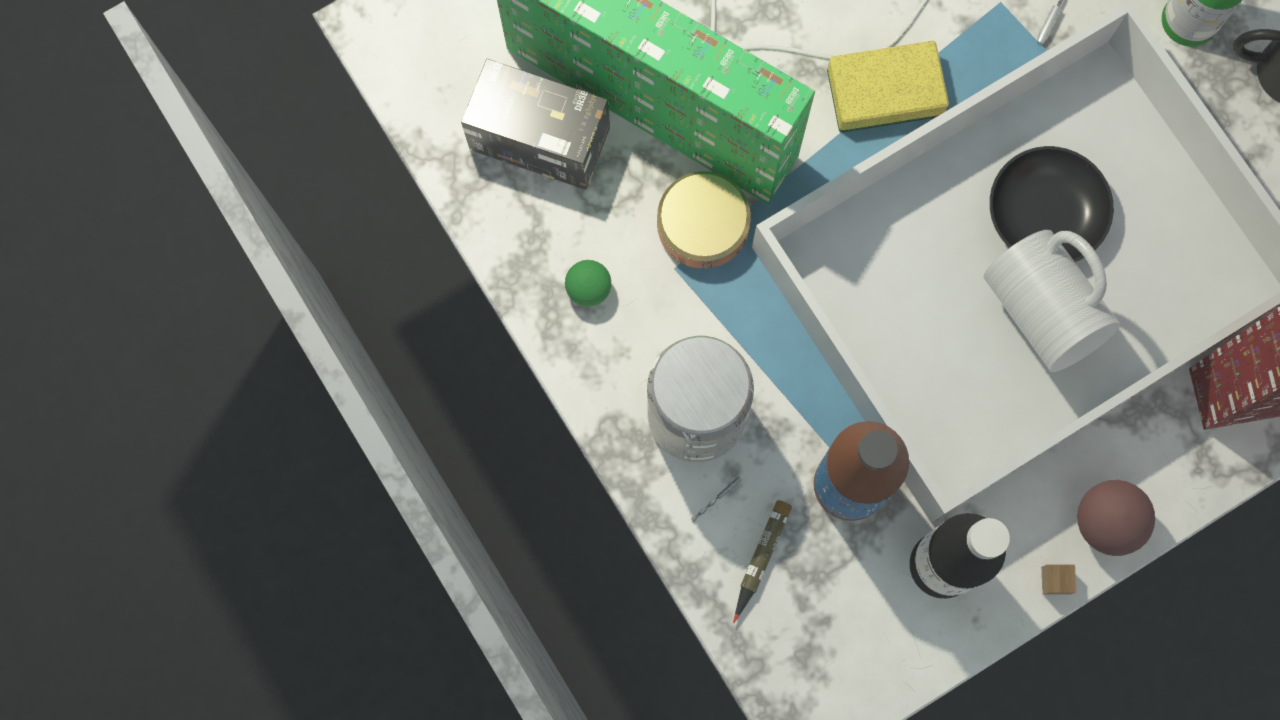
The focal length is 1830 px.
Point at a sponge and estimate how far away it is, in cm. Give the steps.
Location: (887, 86)
Endpoints: (832, 95), (942, 77)
Size in the image = √((942 − 832)² + (95 − 77)²) = 111 px
Actual size ≈ 10.4 cm
Distance from the camera = focal length × actual size ÷ size in the image = 1830 × 10.4 ÷ 111 = 171.5 cm
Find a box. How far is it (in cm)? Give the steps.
Location: (536, 123)
Endpoints: (470, 101), (602, 146)
Size in the image = √((602 − 470)² + (146 − 101)²) = 139 px
Actual size ≈ 12.6 cm
Distance from the camera = focal length × actual size ÷ size in the image = 1830 × 12.6 ÷ 139 = 165.9 cm
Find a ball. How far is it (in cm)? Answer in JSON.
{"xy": [588, 283], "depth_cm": 164.3}
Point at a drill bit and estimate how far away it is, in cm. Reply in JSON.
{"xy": [718, 497], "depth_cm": 164.2}
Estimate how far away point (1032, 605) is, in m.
1.626
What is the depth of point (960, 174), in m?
1.700
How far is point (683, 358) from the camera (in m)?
1.522
